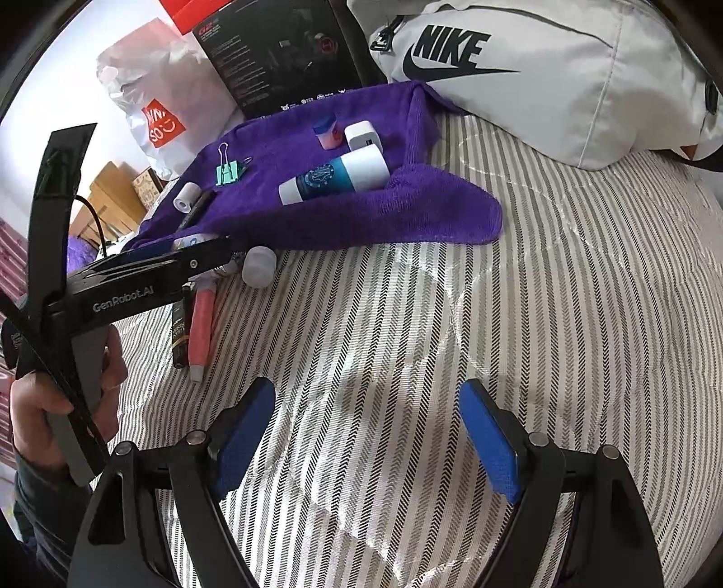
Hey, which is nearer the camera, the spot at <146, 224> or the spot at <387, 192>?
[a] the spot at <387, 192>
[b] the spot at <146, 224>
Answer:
[a]
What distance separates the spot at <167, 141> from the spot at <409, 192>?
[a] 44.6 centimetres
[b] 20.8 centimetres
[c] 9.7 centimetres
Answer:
[a]
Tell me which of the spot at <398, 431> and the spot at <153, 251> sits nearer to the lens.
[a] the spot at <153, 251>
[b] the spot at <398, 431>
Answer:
[b]
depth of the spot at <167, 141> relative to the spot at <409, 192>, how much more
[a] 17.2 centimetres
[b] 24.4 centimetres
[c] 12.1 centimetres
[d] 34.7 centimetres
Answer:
[a]
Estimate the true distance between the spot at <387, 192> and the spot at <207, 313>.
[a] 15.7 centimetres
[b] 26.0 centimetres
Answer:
[a]
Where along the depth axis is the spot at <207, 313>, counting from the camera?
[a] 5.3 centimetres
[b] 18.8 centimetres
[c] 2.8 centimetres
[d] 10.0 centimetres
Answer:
[b]
